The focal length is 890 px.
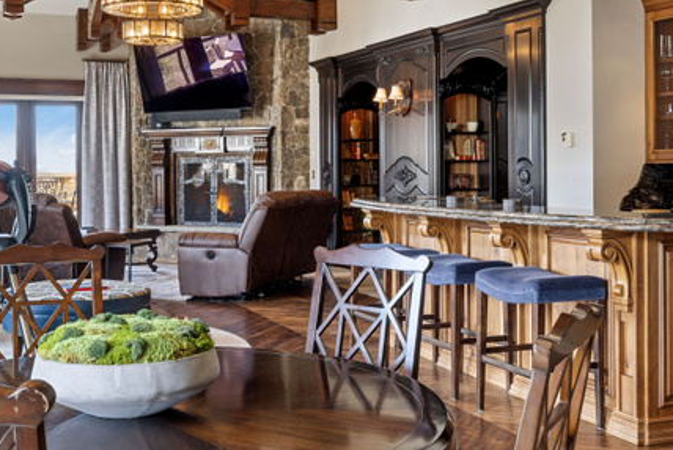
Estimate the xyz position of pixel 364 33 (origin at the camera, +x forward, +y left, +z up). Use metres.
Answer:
(9.53, -0.29, 2.07)

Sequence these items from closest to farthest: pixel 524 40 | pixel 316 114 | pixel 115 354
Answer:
1. pixel 115 354
2. pixel 524 40
3. pixel 316 114

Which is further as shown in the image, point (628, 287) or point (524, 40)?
point (524, 40)

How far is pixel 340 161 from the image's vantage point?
395 inches

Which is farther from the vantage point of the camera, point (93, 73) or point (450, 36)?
point (93, 73)

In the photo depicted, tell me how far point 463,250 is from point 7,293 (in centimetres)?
326

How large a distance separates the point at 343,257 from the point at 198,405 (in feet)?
3.31

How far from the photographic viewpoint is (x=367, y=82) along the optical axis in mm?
9812

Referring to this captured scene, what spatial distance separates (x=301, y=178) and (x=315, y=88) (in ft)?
3.60

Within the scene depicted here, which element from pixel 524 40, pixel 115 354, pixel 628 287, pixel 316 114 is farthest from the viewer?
pixel 316 114

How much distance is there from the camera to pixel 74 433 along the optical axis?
1.62 metres

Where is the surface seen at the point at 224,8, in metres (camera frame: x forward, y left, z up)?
(9.06, 1.18, 2.25)

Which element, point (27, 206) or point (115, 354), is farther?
point (27, 206)

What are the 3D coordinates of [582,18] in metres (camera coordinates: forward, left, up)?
(6.41, -1.75, 1.49)

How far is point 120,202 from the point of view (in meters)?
11.5

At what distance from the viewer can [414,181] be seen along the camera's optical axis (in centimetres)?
886

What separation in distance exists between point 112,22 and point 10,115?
2.20m

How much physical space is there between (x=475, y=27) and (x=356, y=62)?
7.28ft

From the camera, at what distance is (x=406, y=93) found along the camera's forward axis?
8.76 metres

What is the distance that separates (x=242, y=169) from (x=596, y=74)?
18.1 ft

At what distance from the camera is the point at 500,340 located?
15.8ft

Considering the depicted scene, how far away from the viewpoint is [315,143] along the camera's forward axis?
10.6 meters

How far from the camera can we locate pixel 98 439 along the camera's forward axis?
1.59 meters
